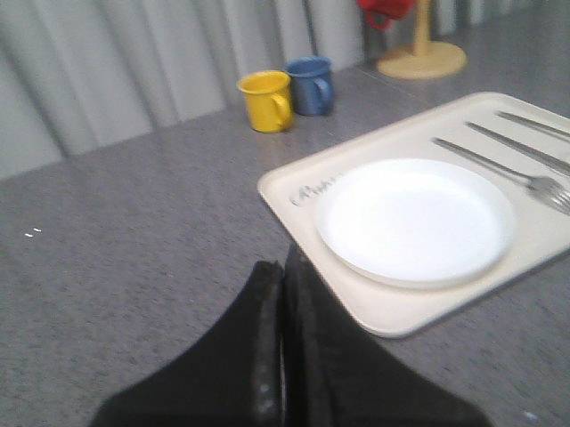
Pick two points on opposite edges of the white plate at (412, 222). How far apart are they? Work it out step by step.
Real size ≈ 18.2 cm
Edges: (317, 214), (515, 232)
Size in the image = √((515 − 317)² + (232 − 214)²) = 199 px
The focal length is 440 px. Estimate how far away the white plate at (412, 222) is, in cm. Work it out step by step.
Depth = focal length × real size / size in the image = 440 × 18.2 / 199 = 40.2 cm
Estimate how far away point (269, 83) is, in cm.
65.8
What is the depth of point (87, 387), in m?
0.346
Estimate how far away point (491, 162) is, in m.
0.497
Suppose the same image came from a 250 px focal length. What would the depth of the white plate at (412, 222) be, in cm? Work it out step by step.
Depth = focal length × real size / size in the image = 250 × 18.2 / 199 = 22.9 cm
